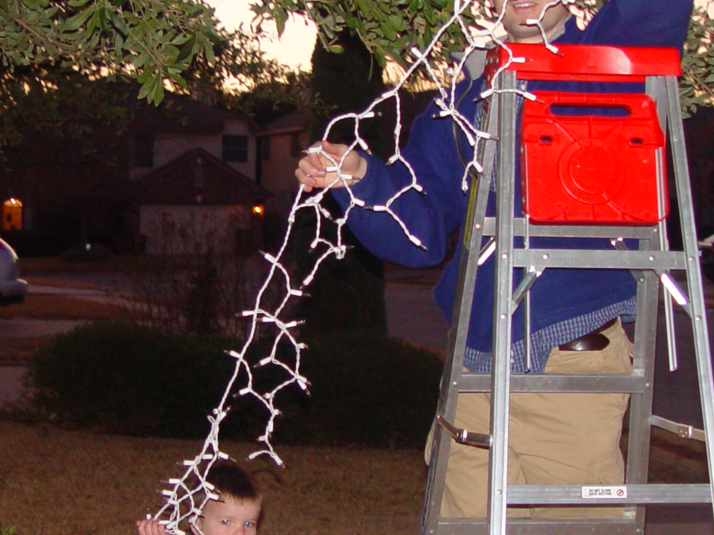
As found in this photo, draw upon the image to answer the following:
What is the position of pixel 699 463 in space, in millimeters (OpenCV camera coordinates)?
(2481, 1426, 9858)

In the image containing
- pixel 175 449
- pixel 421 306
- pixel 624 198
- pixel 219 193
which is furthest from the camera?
pixel 219 193

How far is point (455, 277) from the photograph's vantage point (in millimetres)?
3274

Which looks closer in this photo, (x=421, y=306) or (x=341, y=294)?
(x=341, y=294)

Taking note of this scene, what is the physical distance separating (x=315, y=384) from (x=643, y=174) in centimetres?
746

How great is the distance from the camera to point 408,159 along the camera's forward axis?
340 cm

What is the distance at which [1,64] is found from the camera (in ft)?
23.5

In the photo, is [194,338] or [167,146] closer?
[194,338]

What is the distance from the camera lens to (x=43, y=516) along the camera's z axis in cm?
738

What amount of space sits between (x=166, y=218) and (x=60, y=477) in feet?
18.8

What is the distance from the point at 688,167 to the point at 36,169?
4438 centimetres

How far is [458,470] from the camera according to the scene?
338 cm

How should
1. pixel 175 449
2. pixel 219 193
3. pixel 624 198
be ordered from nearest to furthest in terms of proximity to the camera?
pixel 624 198, pixel 175 449, pixel 219 193

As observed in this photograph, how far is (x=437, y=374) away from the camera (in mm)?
10076

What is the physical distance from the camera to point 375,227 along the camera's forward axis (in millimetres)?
3343

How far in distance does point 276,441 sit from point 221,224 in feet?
22.8

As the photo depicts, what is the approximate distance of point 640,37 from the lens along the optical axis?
291cm

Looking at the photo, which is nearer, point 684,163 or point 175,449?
point 684,163

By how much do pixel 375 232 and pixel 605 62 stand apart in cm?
78

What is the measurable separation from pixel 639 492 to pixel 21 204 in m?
46.8

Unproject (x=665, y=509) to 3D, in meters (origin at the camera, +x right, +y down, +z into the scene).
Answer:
(1.93, 1.52, 8.52)

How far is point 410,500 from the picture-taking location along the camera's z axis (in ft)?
27.4

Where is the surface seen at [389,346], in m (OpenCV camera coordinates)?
(0.25, 0.62, 10.53)
